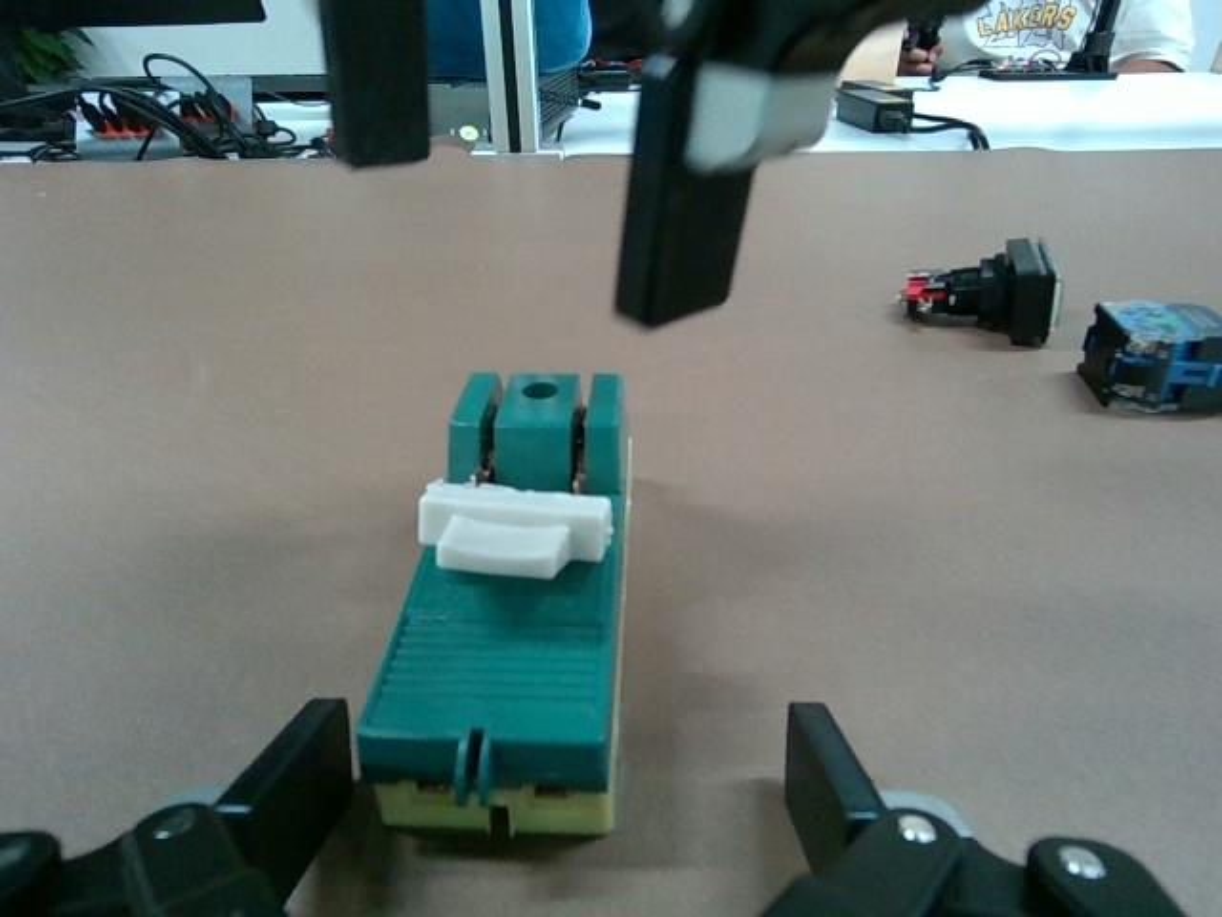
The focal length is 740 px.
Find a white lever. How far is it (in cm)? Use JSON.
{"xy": [516, 530], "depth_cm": 14.2}
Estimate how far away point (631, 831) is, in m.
0.139
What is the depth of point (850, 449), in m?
0.250
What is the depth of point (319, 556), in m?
0.206
